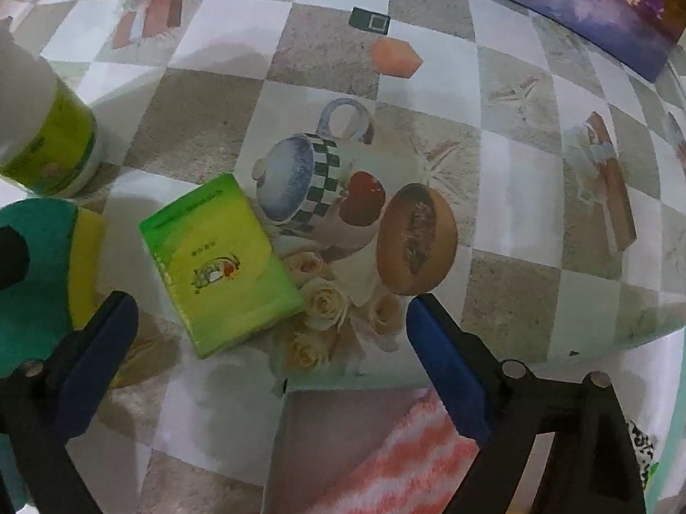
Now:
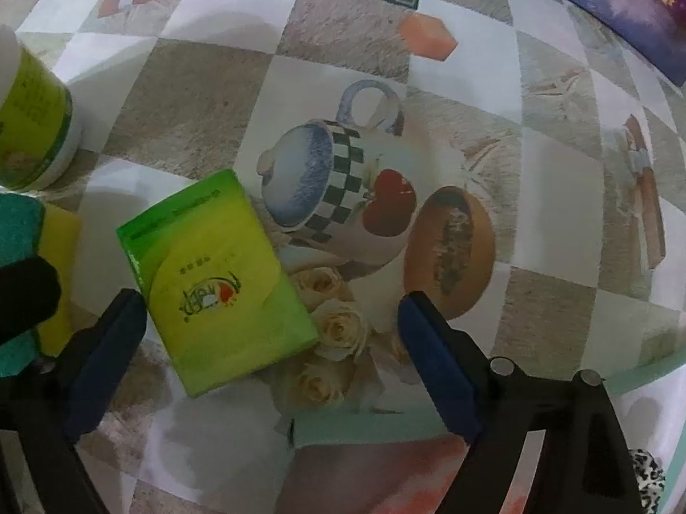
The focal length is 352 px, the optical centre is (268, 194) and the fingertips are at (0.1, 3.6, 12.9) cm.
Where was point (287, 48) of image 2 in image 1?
[275, 73]
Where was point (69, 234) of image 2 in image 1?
[96, 231]
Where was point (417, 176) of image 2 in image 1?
[386, 176]
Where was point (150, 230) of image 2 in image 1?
[167, 222]
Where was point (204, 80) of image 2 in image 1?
[207, 103]
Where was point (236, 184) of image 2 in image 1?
[236, 186]
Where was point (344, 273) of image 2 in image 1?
[326, 256]
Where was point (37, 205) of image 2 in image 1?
[72, 207]
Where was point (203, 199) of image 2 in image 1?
[209, 197]
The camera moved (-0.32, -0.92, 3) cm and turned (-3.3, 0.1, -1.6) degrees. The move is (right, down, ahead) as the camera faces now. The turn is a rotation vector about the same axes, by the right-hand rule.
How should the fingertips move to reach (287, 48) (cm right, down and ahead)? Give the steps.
Same point in image 1: (275, 73)
Lens distortion: small
With the camera's turn undone = (275, 73) rotated by (3.3, -0.1, 1.6) degrees = (278, 50)
Parallax in x = 278 - 287 = -9 px, too small to triangulate
Depth by eye: about 15.1 cm
Right of the camera: about 0.8 cm
Down from the camera: about -6.7 cm
Offset = (right, down, depth) - fingertips = (0.8, -6.7, 15.1) - (0.1, 3.6, 12.9) = (0.7, -10.3, 2.2) cm
Between the fingers? no
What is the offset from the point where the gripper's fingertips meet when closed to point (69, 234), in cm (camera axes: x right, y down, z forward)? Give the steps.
Same point in image 1: (96, 231)
Lens distortion: noticeable, but triangulation still works here
With the camera's turn undone = (96, 231) rotated by (3.3, -0.1, 1.6) degrees = (95, 206)
Parallax in y = 206 - 234 = -28 px
Pixels from centre = 206 - 194 = 12 px
Depth = (focal length * move down - pixels from centre * move ahead) / parallax = (352 * (-0.92) - 12 * 3) / (-28) = (-323.84 - 36) / (-28) = -359.84 / (-28) = 12.9 cm
Right of the camera: about -8.3 cm
Down from the camera: about 1.7 cm
Offset = (right, down, depth) - fingertips = (-8.3, 1.7, 12.9) - (0.1, 3.6, 12.9) = (-8.4, -1.9, 0.0) cm
Between the fingers? no
